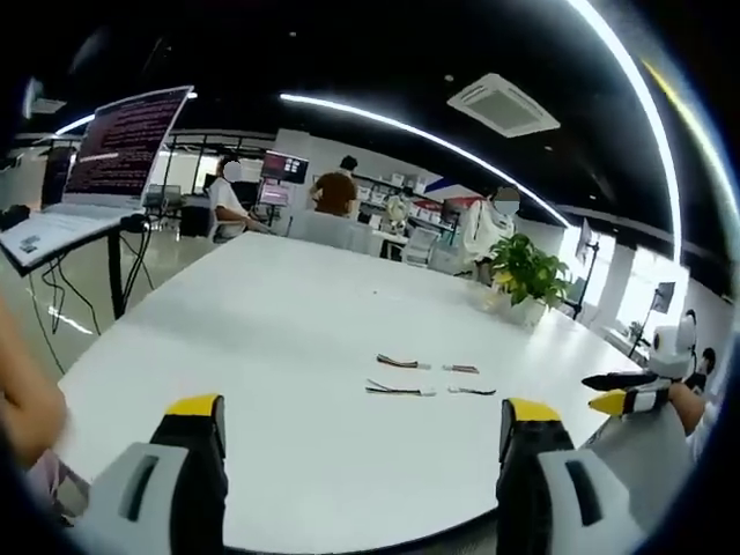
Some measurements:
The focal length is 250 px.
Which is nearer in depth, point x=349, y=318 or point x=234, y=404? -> point x=234, y=404
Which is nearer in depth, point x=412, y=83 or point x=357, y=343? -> point x=357, y=343
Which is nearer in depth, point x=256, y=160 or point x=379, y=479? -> point x=379, y=479
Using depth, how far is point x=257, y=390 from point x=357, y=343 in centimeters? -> 19.7 cm
